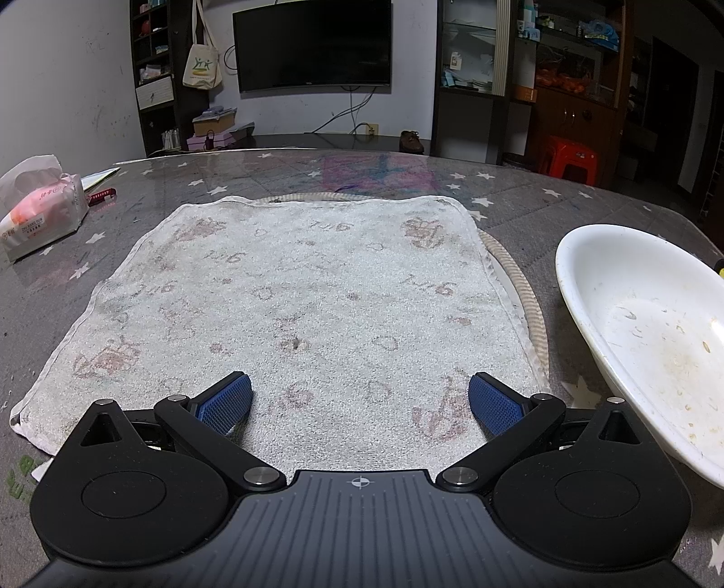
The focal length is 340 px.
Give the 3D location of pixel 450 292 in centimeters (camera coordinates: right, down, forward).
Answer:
(5.8, -0.4, 21.1)

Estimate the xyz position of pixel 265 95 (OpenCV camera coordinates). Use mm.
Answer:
(-642, -1384, 1947)

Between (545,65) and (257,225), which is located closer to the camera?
(257,225)

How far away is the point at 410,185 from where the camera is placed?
1.146 feet

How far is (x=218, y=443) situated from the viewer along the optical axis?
7.0 cm

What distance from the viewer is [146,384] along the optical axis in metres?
0.150

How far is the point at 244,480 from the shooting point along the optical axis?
5.9 cm

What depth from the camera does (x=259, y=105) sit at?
2.000 metres

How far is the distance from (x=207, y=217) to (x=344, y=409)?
238 mm

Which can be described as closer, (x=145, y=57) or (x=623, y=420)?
(x=623, y=420)

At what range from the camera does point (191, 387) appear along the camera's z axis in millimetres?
152

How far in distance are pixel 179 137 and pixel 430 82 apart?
1702 millimetres

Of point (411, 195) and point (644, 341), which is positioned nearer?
point (644, 341)

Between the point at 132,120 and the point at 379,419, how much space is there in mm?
2566

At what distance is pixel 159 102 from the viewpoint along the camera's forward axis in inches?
67.25

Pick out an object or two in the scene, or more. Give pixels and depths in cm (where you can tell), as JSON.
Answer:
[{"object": "quilted grey table cover", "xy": [520, 199], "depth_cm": 33.7}, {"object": "worn white terry towel", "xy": [280, 312], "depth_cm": 19.6}, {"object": "soft plastic tissue pack", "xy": [43, 211]}, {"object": "bowl", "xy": [642, 317], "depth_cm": 18.2}]

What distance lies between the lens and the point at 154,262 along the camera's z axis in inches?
9.40

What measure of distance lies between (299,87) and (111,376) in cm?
227.7
